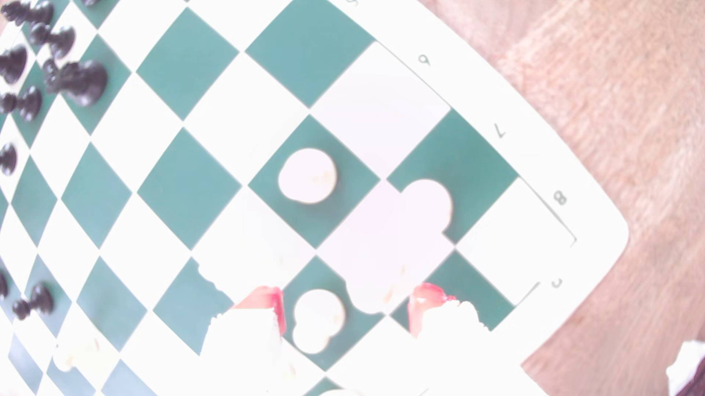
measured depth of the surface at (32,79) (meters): 0.17
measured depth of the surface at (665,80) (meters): 0.16
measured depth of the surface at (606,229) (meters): 0.17
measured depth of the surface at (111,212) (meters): 0.17
